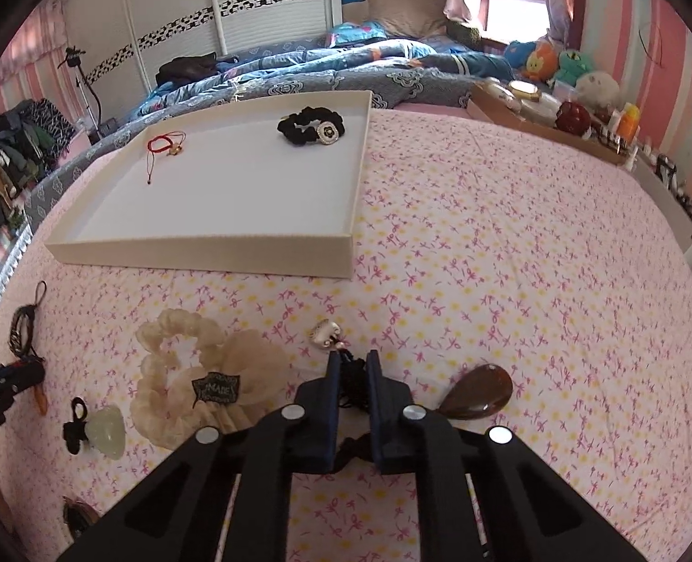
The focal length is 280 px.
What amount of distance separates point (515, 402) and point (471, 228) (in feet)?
0.386

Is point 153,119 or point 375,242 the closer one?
point 375,242

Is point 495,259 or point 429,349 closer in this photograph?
point 429,349

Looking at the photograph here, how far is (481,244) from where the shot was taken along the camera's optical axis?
0.555ft

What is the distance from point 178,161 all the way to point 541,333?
0.375m

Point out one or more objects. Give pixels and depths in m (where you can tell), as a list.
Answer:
- white tray (205, 255): 0.152 m
- black scrunchie (311, 125): 0.254 m
- red string bracelet (161, 148)
- black cord (351, 378)
- small silver charm (324, 335): 0.139 m

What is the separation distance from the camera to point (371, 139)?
0.258 m

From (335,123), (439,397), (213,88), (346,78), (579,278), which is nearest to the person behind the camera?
(439,397)

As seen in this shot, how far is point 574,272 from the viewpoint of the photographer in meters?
0.153

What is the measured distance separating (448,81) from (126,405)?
0.762 m

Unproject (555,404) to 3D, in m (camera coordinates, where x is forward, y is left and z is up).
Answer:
(0.106, -0.109, -0.064)

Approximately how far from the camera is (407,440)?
0.227ft

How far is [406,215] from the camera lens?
18.7cm

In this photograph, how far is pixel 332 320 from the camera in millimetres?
144

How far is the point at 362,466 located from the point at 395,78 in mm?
684

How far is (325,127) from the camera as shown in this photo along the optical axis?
240 mm

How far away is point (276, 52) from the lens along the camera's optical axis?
1.606 m

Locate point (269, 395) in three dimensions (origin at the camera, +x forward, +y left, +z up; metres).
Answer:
(0.114, 0.034, -0.050)
